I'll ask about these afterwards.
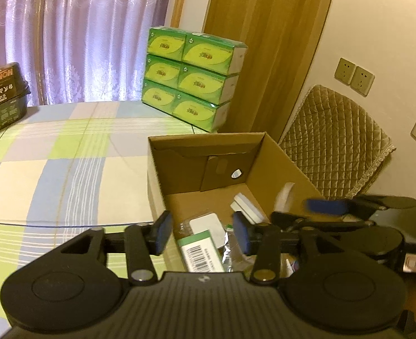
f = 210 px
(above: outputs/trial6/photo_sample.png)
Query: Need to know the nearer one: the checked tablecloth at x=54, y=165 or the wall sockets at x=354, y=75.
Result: The checked tablecloth.
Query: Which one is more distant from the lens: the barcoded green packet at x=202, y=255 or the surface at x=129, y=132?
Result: The surface at x=129, y=132.
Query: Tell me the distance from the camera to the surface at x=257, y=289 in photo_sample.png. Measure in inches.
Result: Approx. 2.2 in.
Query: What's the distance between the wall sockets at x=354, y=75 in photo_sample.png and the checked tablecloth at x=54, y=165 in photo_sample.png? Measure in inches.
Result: Approx. 36.9 in.
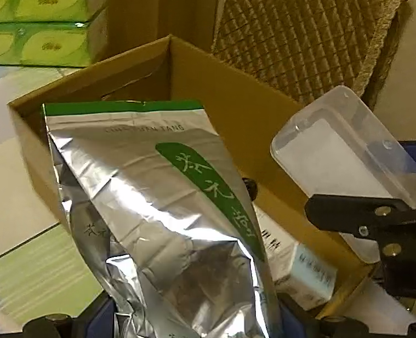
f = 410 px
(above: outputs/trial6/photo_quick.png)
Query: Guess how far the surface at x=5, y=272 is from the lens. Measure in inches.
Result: Approx. 14.5 in.
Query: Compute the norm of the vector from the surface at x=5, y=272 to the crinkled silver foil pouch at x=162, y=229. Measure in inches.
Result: Approx. 12.6 in.
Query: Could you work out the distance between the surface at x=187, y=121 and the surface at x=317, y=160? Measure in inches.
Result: Approx. 2.8 in.
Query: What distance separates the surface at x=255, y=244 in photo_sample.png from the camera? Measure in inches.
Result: Approx. 3.8 in.
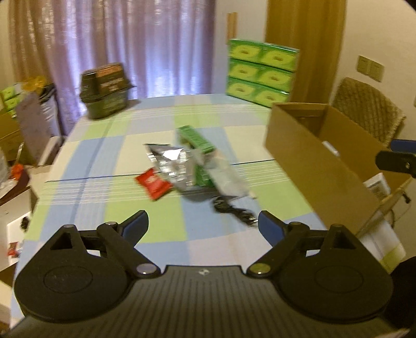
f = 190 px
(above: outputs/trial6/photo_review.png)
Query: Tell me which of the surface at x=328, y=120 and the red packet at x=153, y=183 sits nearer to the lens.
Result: The red packet at x=153, y=183.
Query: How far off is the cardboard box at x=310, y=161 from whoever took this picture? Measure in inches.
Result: Approx. 13.1 in.
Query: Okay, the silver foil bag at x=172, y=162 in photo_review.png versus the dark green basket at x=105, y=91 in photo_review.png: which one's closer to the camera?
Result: The silver foil bag.
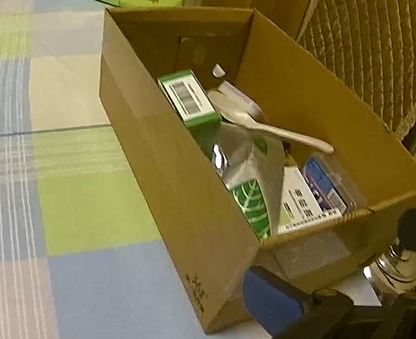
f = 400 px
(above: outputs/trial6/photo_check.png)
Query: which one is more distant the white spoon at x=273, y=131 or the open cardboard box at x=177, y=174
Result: The white spoon.
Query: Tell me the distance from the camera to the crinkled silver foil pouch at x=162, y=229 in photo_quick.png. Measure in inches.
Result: Approx. 4.9 in.
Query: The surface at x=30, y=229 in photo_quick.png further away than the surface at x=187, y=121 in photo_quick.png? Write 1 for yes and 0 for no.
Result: 1
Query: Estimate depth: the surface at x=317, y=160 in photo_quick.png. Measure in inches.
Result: Approx. 7.8 in.
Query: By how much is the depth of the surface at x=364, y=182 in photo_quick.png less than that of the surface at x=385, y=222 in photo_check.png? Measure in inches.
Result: 4.6 in.
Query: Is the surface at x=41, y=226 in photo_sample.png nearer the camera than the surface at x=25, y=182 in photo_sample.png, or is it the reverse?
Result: The surface at x=41, y=226 in photo_sample.png.
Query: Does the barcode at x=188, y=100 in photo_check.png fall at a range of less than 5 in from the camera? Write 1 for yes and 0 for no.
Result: 0
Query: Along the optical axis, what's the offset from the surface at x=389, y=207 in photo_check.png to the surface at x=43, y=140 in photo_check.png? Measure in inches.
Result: Approx. 5.3 in.
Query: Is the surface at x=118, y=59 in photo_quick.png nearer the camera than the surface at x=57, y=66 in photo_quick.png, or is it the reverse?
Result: The surface at x=118, y=59 in photo_quick.png.
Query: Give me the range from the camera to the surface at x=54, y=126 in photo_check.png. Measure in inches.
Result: Approx. 17.3 in.
